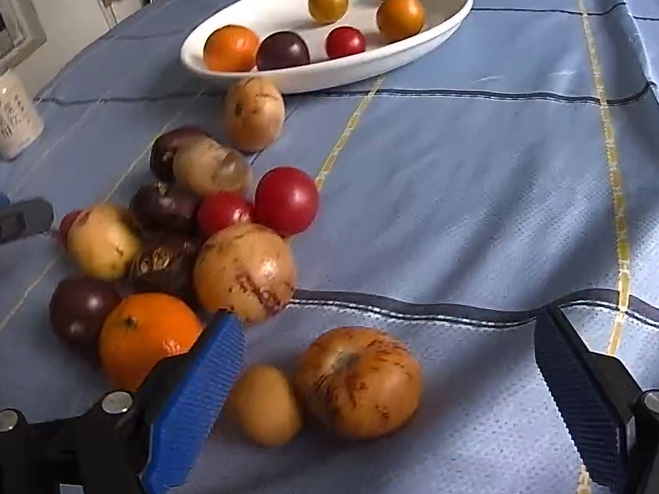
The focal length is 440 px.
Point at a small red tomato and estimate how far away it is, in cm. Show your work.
Location: (287, 202)
Edge pixels: (257, 185), (316, 215)
Size in pixels = sqrt((316 - 257)**2 + (215 - 185)**2) = 66 px
Actual size ~ 3.2 cm
Distance = focal length * actual size / size in pixels = 440 * 3.2 / 66 = 21.3 cm
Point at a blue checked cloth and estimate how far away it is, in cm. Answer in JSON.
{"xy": [603, 134], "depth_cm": 23.6}
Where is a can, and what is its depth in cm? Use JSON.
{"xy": [23, 125], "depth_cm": 33.6}
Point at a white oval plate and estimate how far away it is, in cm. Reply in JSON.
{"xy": [283, 6], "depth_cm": 43.3}
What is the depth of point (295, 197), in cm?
20.0
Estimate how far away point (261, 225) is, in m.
0.182
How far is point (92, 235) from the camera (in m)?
0.187
